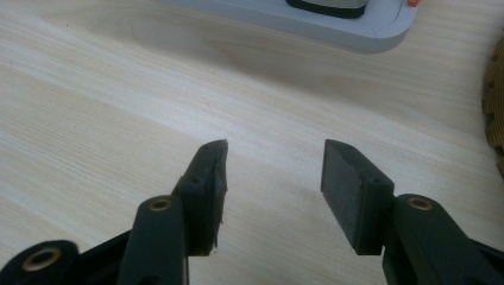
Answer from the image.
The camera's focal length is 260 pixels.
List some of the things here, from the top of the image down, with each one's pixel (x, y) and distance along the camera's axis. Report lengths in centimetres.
1. gray plastic tray: [383, 25]; 15.6 cm
2. brown wicker basket: [493, 95]; 13.5 cm
3. black plastic object: [168, 229]; 7.1 cm
4. black plastic object: [422, 244]; 6.6 cm

